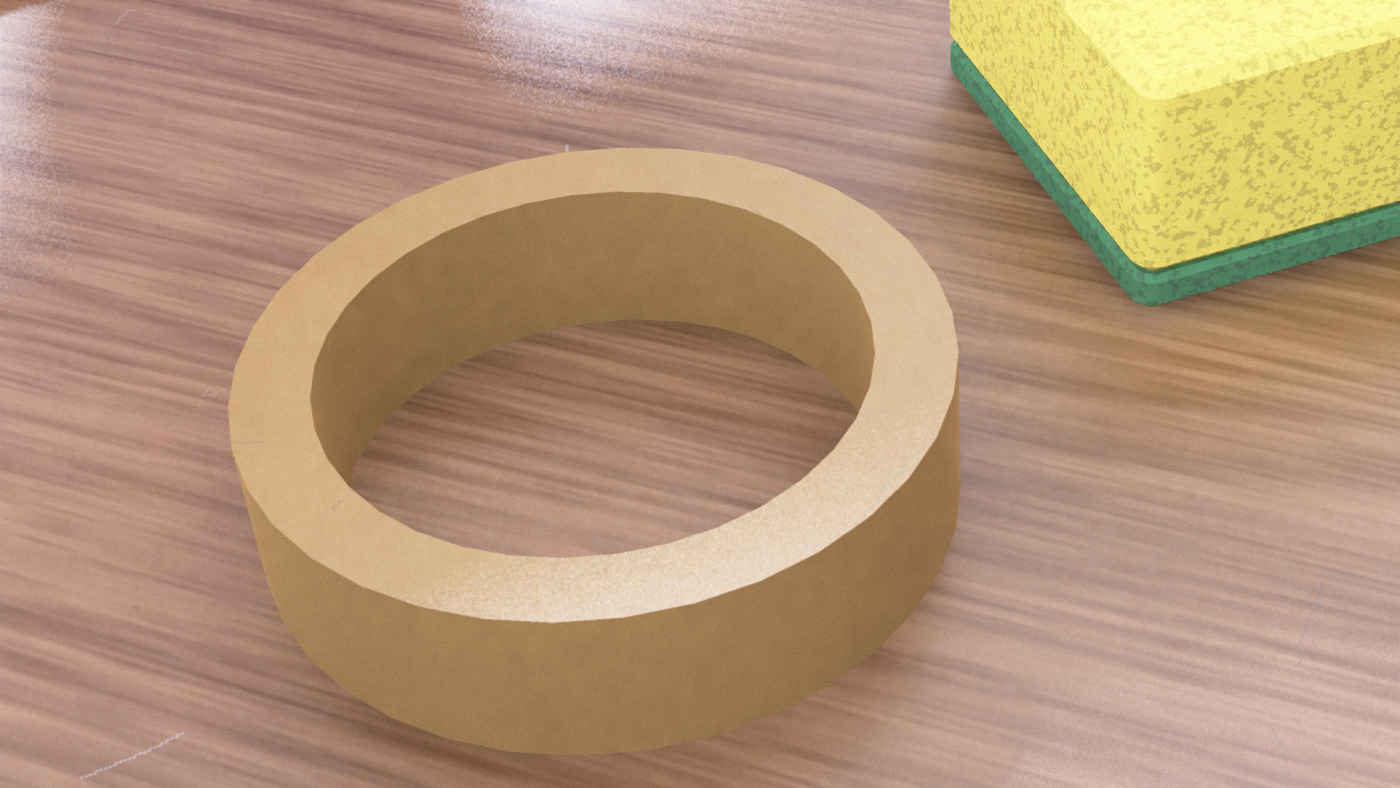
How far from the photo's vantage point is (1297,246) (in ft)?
1.247

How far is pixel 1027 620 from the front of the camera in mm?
333

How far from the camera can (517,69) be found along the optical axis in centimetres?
44.2

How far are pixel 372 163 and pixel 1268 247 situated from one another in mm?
147

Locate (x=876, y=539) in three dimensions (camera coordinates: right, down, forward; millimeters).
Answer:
(22, 18, 319)

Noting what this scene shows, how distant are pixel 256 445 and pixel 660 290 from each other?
0.074m

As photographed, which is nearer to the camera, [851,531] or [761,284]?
[851,531]

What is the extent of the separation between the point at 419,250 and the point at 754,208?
48mm

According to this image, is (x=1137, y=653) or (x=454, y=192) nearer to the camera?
(x=1137, y=653)

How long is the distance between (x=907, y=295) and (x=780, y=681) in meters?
0.059

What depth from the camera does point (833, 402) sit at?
36.9cm

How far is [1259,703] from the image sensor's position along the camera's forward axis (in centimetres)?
31.9

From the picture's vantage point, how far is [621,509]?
355 millimetres

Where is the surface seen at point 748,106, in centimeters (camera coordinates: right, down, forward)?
(0.8, -4.8, 42.8)

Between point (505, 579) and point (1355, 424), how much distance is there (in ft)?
0.410

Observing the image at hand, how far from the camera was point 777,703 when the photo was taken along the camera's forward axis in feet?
1.060

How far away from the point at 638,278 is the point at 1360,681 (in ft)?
0.403

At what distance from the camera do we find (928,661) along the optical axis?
32.9 centimetres

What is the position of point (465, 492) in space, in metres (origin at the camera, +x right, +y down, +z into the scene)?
(-0.033, 0.014, 0.360)

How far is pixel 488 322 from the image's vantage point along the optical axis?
381 millimetres
